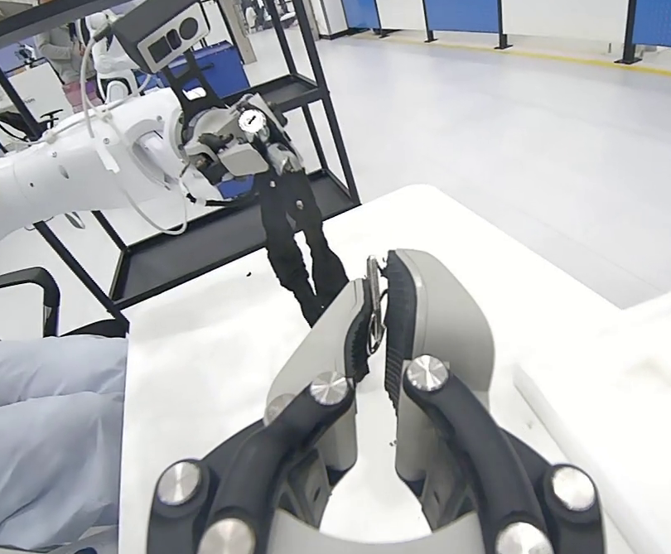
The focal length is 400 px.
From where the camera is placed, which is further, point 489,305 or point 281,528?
point 489,305

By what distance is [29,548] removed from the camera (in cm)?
61.5

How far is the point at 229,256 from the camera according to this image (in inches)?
46.64

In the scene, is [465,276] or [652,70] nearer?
[465,276]

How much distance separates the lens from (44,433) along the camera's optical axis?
0.656 m

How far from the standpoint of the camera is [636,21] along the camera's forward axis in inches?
106.37

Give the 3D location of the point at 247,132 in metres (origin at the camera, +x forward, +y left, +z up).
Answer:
(0.325, 0.072, 0.115)

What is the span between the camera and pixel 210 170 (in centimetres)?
34.5

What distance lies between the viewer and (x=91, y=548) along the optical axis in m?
0.653

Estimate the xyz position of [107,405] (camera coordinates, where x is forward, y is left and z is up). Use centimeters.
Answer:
(67.5, 37.0, -20.7)

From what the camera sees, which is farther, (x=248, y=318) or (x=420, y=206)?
(x=420, y=206)

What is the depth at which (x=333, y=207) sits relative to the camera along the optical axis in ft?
4.064

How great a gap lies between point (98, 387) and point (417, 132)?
2505 millimetres

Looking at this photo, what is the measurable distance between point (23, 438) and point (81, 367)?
0.484ft

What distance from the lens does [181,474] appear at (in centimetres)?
7.7

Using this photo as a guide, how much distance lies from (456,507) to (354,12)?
700.0 cm

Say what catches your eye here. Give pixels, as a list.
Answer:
- key [373,307]

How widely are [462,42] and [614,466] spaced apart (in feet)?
17.571
